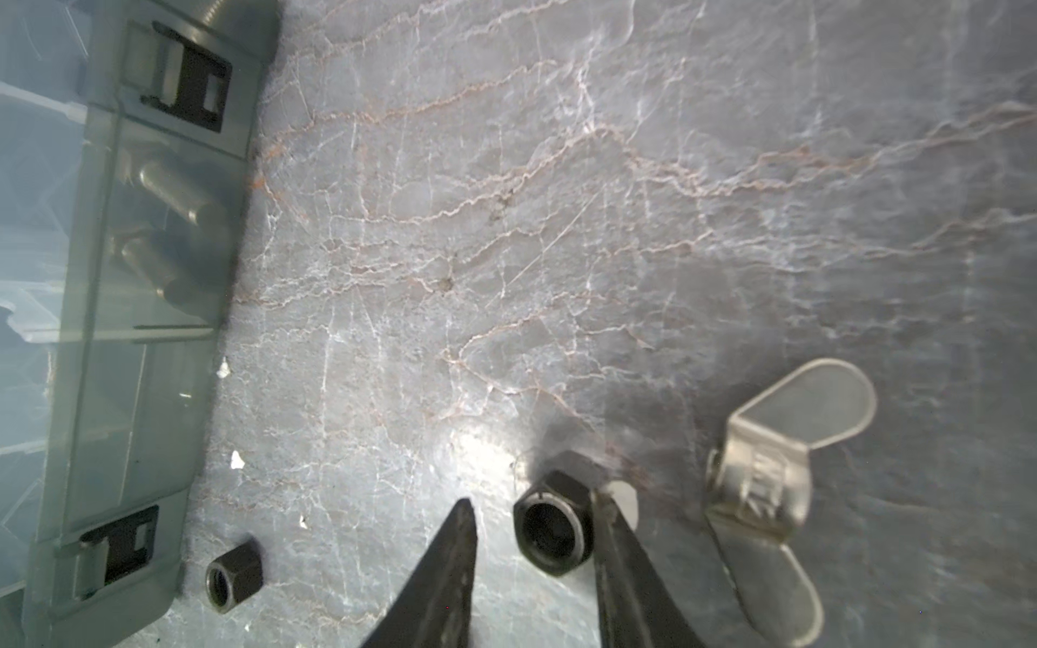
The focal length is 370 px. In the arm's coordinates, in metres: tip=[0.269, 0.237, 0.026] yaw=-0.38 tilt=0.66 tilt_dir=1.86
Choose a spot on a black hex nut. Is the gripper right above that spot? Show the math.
Black hex nut: at (552, 509)
Going straight down, the gripper lands at: (533, 513)
Error right in the image ≈ 0.004 m
Error up in the image ≈ -0.001 m
Image right, in the arm's axes = (cos(yaw), sin(yaw)) = (cos(-0.38), sin(-0.38)) = (0.929, -0.371)
Image up, in the arm's axes = (-sin(yaw), cos(yaw)) = (0.371, 0.929)
Move = error right · image right + error up · image up = 0.004 · (0.929, -0.371) + (-0.001) · (0.371, 0.929) = (0.003, -0.002) m
Goal = tip + move = (0.269, 0.237) + (0.003, -0.002) = (0.272, 0.235) m
Length of the move = √(0.003² + (-0.002)²) = 0.004 m
Lined up (within 0.02 m)? 0.004 < 0.02, so yes
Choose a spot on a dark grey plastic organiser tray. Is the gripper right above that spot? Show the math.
Dark grey plastic organiser tray: at (178, 59)
Going straight down, the gripper lands at: (533, 513)
Error right in the image ≈ -0.125 m
Error up in the image ≈ 0.136 m
Image right, in the arm's axes = (cos(yaw), sin(yaw)) = (cos(-0.38), sin(-0.38)) = (0.929, -0.371)
Image up, in the arm's axes = (-sin(yaw), cos(yaw)) = (0.371, 0.929)
Move = error right · image right + error up · image up = -0.125 · (0.929, -0.371) + 0.136 · (0.371, 0.929) = (-0.066, 0.173) m
Goal = tip + move = (0.269, 0.237) + (-0.066, 0.173) = (0.203, 0.410) m
Length of the move = √((-0.066)² + 0.173²) = 0.185 m
Lined up (within 0.02 m)? 0.185 ≥ 0.02, so no
